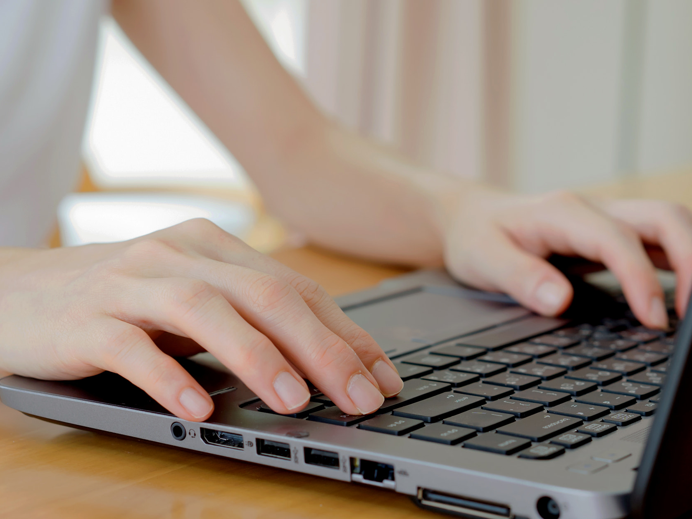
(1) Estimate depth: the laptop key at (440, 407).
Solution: 18.0 inches
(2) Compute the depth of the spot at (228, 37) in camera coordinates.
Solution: 34.6 inches
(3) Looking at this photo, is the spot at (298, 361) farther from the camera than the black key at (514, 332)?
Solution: no
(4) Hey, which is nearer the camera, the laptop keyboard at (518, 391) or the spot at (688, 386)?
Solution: the spot at (688, 386)
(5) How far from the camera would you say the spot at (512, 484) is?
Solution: 15.6 inches
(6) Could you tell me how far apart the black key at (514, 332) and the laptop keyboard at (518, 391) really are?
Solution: 4.6 inches
